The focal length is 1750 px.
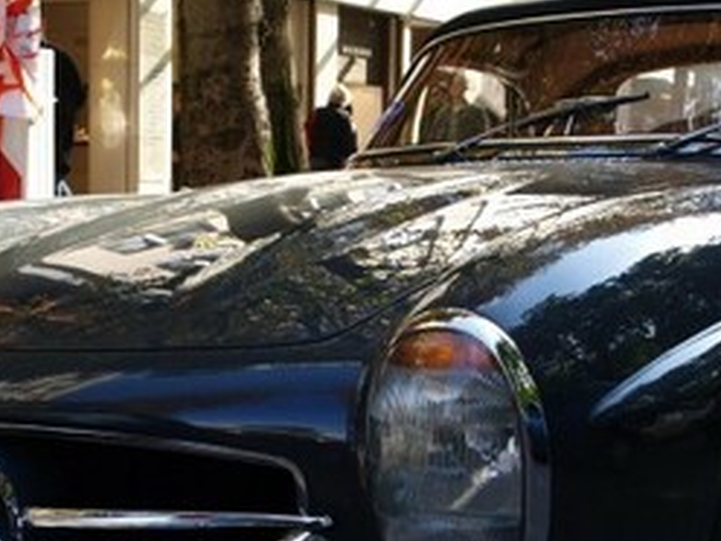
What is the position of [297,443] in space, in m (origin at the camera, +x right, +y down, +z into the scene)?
(-0.09, 0.25, 2.55)

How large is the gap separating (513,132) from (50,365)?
1.82 metres

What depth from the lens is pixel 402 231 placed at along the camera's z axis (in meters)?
3.13

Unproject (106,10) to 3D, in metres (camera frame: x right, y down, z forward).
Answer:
(-2.72, -2.78, 19.03)

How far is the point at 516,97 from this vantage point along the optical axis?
444 centimetres

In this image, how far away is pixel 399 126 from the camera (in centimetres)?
469

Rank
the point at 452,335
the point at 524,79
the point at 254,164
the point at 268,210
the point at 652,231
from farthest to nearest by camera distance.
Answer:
1. the point at 254,164
2. the point at 524,79
3. the point at 268,210
4. the point at 652,231
5. the point at 452,335

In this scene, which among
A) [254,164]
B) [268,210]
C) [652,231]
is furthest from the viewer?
[254,164]

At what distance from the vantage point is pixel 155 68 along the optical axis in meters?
19.4

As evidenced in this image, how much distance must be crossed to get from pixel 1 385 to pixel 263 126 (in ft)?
15.4

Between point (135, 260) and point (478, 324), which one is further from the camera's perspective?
point (135, 260)

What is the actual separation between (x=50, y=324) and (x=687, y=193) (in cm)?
124

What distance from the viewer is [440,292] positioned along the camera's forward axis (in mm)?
2648

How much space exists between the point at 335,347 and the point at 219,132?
4.83m

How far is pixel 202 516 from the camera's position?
8.71 feet

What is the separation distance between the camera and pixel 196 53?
7468mm

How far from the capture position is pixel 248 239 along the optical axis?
10.7 ft

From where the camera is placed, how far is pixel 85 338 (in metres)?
2.84

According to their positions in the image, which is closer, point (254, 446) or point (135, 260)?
point (254, 446)

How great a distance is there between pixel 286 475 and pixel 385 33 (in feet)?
70.4

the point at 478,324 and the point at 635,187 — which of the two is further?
the point at 635,187

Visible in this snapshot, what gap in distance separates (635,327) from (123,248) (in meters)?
1.09

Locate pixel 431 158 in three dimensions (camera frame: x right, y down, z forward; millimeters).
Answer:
(177, -277, 4371)
